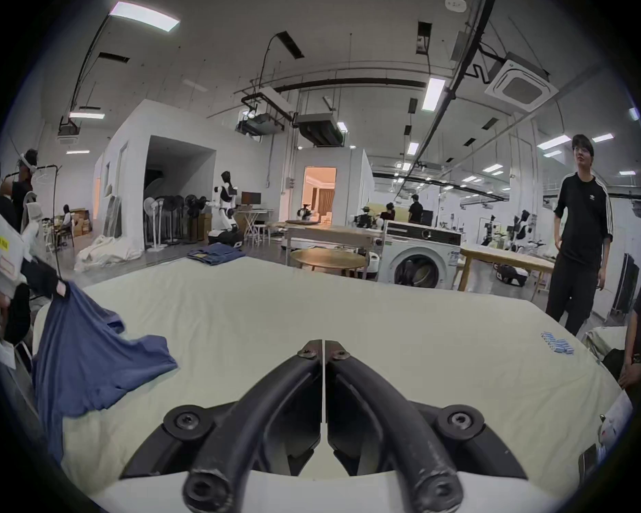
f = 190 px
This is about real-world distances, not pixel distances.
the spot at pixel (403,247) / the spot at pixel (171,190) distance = 22.0 ft
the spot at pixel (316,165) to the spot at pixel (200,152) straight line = 12.3 ft
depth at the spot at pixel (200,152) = 13.4 ft
